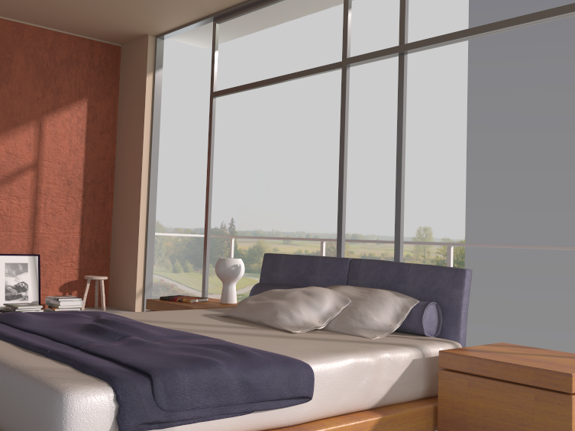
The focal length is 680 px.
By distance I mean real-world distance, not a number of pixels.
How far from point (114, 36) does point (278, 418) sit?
548 centimetres

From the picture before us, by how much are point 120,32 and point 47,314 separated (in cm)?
408

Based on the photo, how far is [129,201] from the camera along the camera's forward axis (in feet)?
23.2

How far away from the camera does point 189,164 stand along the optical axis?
23.8 metres

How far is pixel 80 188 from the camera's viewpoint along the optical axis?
7.06 m

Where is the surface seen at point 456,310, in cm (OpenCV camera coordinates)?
(91, 51, 373)

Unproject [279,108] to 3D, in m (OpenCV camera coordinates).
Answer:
(-0.30, -3.82, 24.07)

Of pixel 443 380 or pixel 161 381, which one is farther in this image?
pixel 443 380

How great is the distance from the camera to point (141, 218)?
6.91 meters

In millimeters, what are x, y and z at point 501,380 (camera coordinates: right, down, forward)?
(936, 722, 3052)

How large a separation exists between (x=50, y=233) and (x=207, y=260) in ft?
5.92

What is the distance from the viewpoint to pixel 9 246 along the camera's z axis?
6553 millimetres

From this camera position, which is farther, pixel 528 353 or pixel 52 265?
pixel 52 265

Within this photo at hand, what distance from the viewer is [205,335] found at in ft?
11.1

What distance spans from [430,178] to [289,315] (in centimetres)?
2124

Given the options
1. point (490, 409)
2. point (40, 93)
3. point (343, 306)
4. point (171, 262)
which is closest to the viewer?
point (490, 409)

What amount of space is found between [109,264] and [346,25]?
12.5ft

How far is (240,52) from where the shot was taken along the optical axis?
79.0ft

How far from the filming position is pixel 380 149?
24239 millimetres

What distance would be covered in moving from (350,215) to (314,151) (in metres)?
2.62

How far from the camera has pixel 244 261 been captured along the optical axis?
78.2 feet

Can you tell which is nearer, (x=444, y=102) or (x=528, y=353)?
(x=528, y=353)

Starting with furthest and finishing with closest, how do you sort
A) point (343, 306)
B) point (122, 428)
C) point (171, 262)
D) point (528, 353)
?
point (171, 262)
point (343, 306)
point (528, 353)
point (122, 428)
